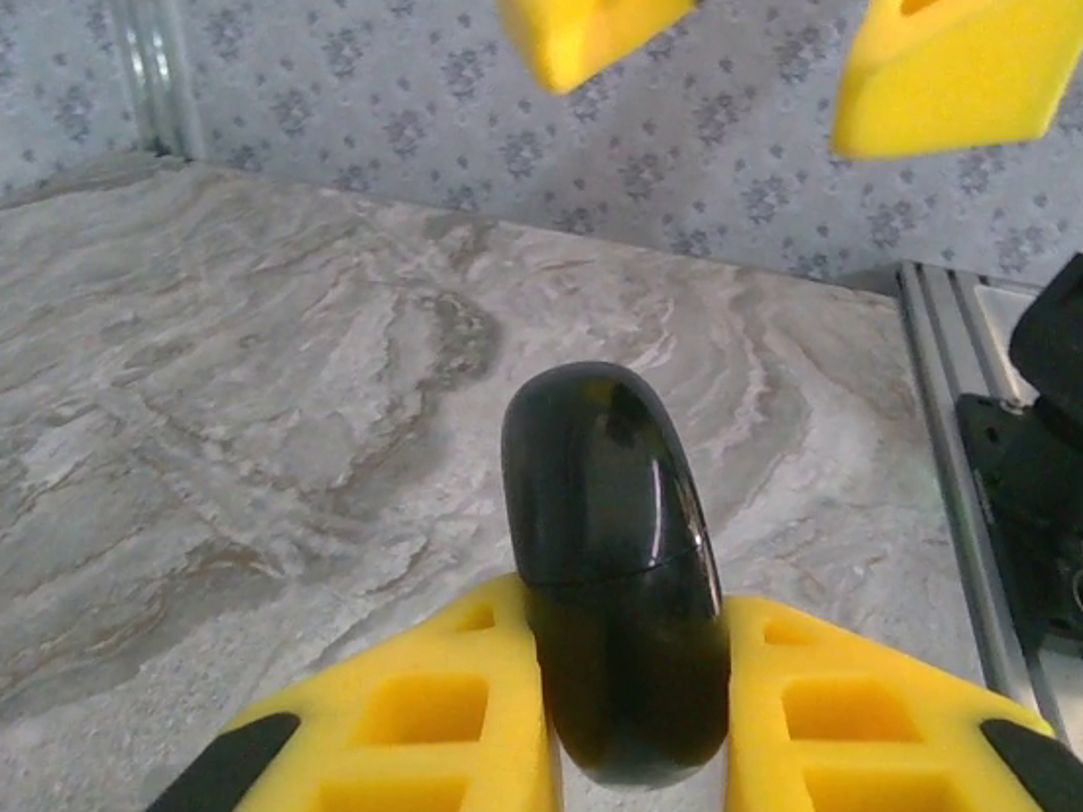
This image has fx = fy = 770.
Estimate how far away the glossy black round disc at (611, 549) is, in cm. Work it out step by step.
True size ≈ 4.5 cm
Endpoints: (571, 365), (664, 783)
Size in pixels = sqrt((664 - 571)^2 + (783 - 365)^2) = 428 px
Depth = focal length * true size / size in pixels = 770 * 4.5 / 428 = 8.1 cm
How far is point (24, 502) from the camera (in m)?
0.363
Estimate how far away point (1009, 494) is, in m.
0.423
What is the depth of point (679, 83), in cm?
65.6
